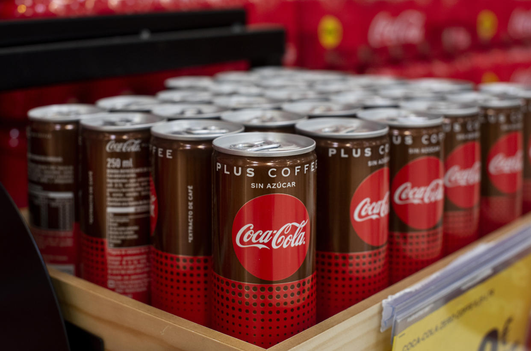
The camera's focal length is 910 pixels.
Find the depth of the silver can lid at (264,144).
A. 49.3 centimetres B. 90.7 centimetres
A. 49.3 centimetres
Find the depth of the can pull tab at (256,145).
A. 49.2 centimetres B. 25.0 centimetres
A. 49.2 centimetres
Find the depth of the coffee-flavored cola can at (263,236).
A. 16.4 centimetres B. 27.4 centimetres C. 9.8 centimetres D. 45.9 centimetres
D. 45.9 centimetres
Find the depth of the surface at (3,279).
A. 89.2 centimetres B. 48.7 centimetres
B. 48.7 centimetres
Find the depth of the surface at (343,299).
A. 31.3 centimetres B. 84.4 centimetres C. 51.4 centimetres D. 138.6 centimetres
C. 51.4 centimetres
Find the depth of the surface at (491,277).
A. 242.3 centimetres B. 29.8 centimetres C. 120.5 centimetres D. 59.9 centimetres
D. 59.9 centimetres
